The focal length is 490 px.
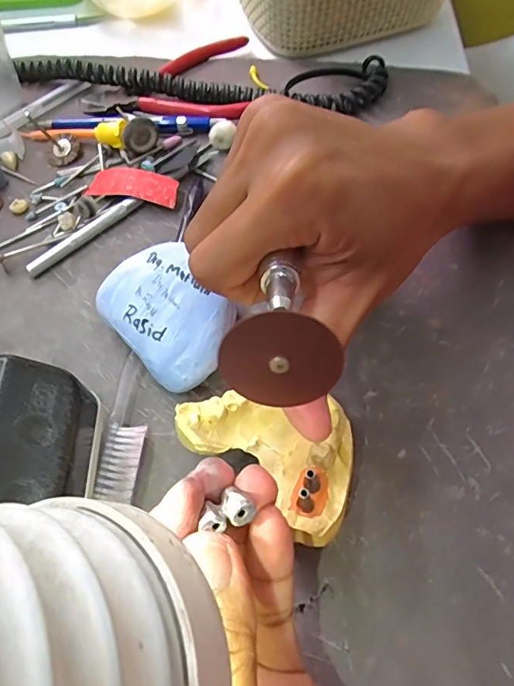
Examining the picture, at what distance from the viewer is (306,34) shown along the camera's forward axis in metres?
0.34

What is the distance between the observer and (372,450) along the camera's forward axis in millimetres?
228

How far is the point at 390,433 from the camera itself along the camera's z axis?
23.1 cm

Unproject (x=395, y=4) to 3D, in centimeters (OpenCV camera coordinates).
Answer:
(10.2, -25.0, 34.7)

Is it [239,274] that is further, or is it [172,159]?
[172,159]

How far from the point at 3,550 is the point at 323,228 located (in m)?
0.12

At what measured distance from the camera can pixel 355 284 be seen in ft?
0.56

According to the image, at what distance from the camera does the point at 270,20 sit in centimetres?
33.9

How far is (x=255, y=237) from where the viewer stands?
0.16 m

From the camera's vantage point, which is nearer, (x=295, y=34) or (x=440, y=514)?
(x=440, y=514)

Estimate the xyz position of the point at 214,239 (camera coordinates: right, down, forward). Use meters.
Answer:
(-0.015, -0.036, 0.164)

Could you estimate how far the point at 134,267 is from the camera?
0.23 m

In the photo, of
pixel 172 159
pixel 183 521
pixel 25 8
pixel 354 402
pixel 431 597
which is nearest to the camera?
pixel 183 521

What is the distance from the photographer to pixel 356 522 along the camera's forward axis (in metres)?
0.21

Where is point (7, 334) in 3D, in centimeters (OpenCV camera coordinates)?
(-13.3, -0.5, 25.3)

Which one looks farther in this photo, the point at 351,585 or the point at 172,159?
the point at 172,159

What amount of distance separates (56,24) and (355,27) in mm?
255

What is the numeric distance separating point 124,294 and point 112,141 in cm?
13.9

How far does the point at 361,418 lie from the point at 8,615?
189mm

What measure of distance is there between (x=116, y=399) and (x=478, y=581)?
0.551 feet

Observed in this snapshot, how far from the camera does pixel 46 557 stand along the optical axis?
7.7cm

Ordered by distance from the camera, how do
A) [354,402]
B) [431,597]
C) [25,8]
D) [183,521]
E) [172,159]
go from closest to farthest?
1. [183,521]
2. [431,597]
3. [354,402]
4. [172,159]
5. [25,8]
